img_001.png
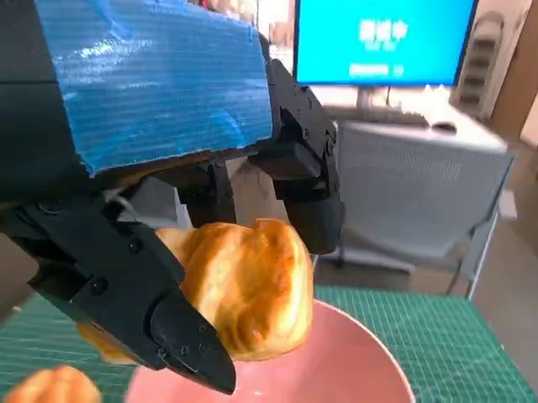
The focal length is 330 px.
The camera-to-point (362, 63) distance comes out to 989 mm.
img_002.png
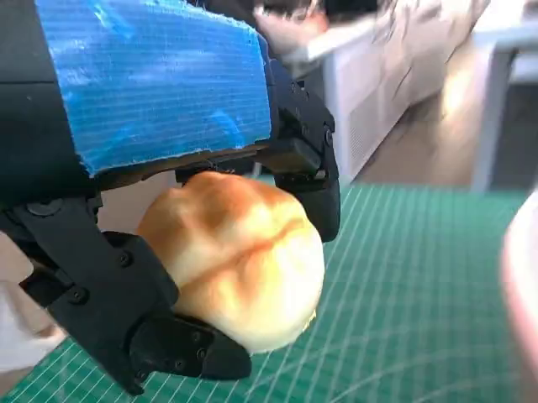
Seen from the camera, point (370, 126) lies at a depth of 1877 mm.
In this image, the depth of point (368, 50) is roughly 1608 mm.
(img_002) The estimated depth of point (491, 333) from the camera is 179 mm.
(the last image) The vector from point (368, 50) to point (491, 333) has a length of 1690 mm.
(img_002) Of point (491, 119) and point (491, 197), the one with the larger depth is point (491, 119).
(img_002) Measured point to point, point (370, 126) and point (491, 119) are 823 mm apart.
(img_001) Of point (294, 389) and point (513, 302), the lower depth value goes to point (294, 389).
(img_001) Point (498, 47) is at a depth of 3532 mm.
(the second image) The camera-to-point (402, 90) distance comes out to 2204 mm.
